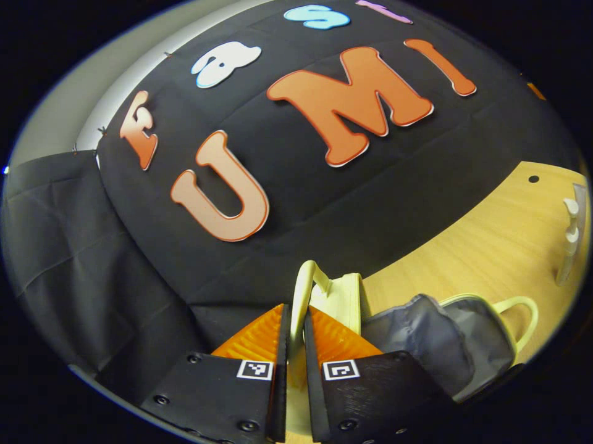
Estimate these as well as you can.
I want the depth gap: how far behind the spot at pixel [185, 171] is the spot at pixel [211, 270]? Answer in cm.
=> 13.3
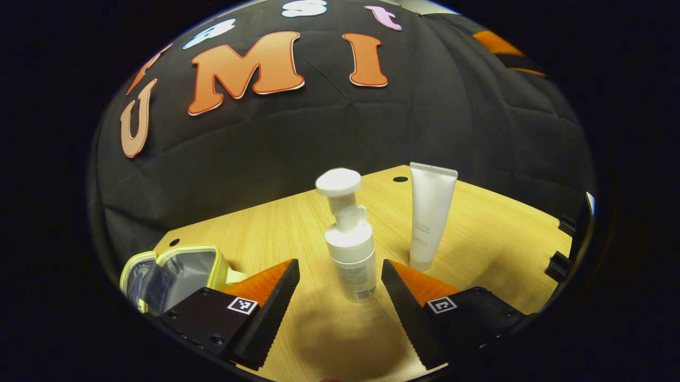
I want the depth gap: how far behind the spot at pixel [398, 311] is the white pump bottle at [348, 239]? Answer in cm.
=> 4.4
